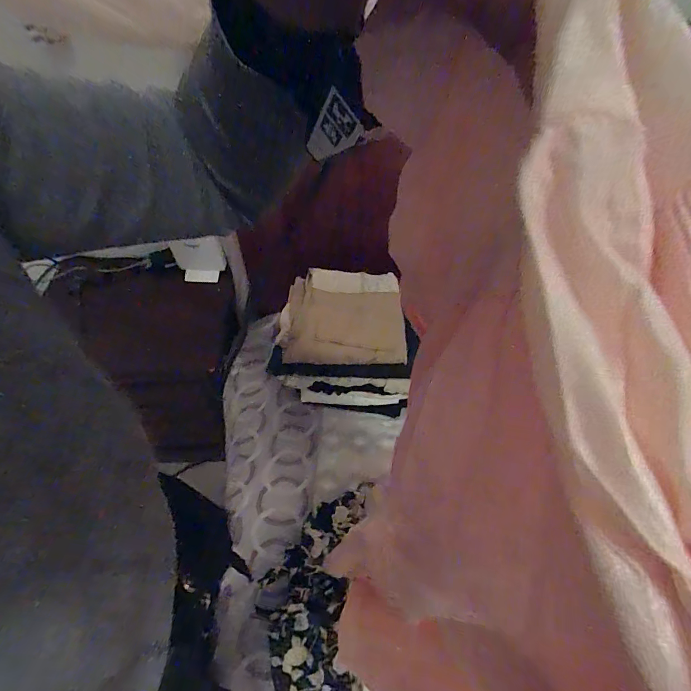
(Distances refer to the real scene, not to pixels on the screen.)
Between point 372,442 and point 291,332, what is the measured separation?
0.963ft

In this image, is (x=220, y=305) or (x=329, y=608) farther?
(x=220, y=305)

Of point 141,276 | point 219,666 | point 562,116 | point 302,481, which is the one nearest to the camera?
point 562,116

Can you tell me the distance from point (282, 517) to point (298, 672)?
0.238 m

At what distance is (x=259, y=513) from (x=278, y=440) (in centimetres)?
15.6

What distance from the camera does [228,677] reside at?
0.643 m

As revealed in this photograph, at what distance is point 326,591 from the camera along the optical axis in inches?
26.81

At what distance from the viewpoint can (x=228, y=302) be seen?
103.9 centimetres

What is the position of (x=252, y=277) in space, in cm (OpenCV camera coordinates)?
(-23.5, -17.2, 100.7)

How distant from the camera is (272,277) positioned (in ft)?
3.272

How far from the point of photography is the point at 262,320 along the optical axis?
102.1 cm

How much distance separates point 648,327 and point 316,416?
849 mm

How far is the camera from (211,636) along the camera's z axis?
67.3 cm

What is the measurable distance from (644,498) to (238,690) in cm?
79.3

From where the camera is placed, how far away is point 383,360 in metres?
0.791

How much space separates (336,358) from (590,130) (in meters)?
0.730

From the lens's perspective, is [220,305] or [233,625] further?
[220,305]

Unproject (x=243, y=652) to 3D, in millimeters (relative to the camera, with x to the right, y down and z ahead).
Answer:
(-166, 501, 654)

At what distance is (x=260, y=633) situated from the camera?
0.660 m

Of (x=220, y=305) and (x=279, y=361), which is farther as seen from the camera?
(x=220, y=305)

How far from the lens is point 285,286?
1005 mm

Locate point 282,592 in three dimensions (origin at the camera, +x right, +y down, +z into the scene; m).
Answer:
(-0.109, 0.429, 0.697)

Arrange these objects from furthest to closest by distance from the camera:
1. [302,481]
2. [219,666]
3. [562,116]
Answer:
[302,481] > [219,666] > [562,116]
